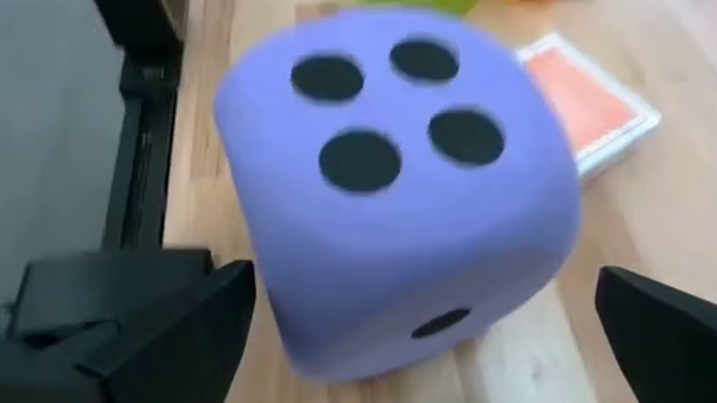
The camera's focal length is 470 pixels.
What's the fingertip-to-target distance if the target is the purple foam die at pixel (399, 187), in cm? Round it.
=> 3
